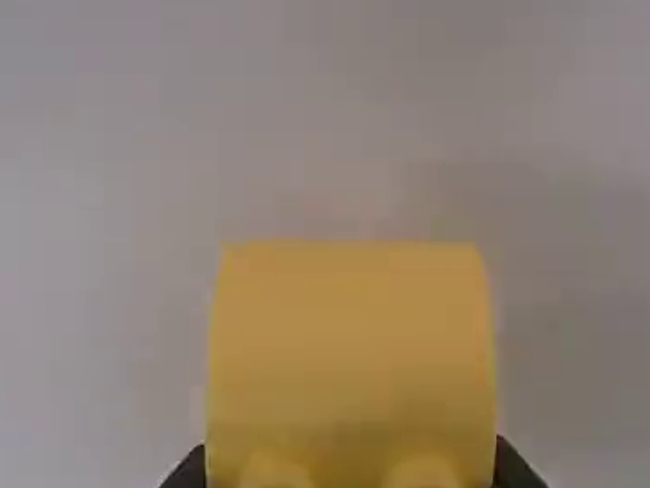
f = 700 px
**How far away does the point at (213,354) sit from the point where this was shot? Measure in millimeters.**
roughly 78 mm

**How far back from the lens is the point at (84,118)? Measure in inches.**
roughly 4.5 in

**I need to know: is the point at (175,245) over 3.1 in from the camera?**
yes

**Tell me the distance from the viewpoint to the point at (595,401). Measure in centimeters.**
roughly 11.9 cm

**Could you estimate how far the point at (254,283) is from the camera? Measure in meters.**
roughly 0.083 m

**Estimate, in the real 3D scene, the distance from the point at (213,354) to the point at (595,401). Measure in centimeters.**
roughly 7.3 cm

